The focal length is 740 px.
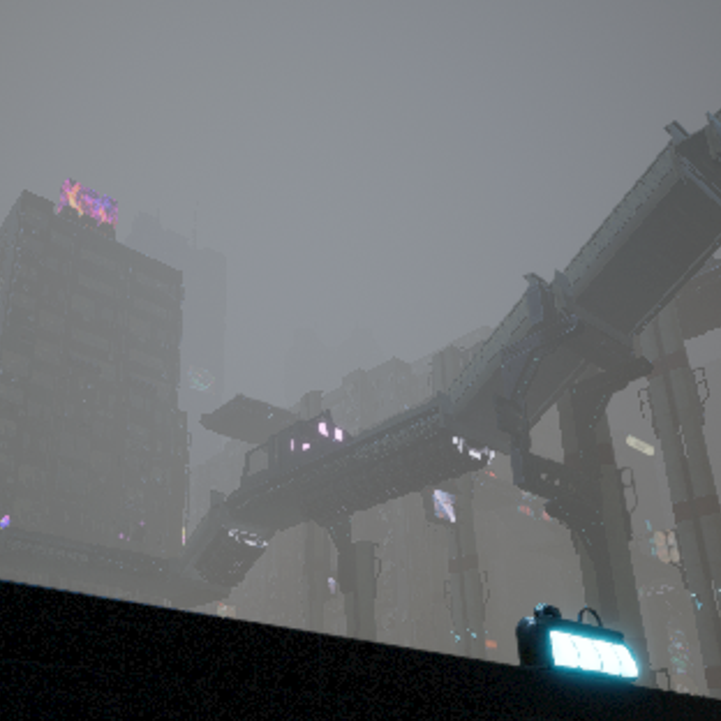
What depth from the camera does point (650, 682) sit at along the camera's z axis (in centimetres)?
3184

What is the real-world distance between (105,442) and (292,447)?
77.4 ft

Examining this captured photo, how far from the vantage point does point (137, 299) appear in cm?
7360

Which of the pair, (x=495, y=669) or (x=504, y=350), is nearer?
(x=495, y=669)

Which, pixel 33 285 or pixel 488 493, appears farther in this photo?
pixel 488 493

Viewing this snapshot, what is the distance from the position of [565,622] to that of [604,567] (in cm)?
3087

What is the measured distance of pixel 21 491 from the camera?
55.3 m

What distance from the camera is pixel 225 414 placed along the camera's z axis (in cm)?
6093

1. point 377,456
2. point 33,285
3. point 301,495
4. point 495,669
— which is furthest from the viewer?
point 33,285

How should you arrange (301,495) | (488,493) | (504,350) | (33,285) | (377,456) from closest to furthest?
(504,350) < (377,456) < (301,495) < (33,285) < (488,493)

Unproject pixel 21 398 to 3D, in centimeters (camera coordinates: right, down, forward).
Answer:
(-2782, 294, 5730)

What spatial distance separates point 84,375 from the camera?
6252 cm

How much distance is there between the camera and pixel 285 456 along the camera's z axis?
44693mm

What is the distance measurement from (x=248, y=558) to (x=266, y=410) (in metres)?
16.1

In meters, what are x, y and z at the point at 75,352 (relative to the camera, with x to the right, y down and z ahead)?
(-25.88, -0.82, 64.65)

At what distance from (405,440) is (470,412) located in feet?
11.6

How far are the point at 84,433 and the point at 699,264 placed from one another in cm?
4526

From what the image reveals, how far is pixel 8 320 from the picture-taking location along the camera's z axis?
192ft

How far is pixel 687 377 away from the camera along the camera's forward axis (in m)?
47.7

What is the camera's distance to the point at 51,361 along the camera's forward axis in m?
62.6

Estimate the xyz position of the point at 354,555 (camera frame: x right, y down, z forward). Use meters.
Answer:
(-0.43, 12.40, 46.15)

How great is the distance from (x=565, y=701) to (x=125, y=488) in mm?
59977

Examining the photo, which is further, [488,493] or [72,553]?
[488,493]
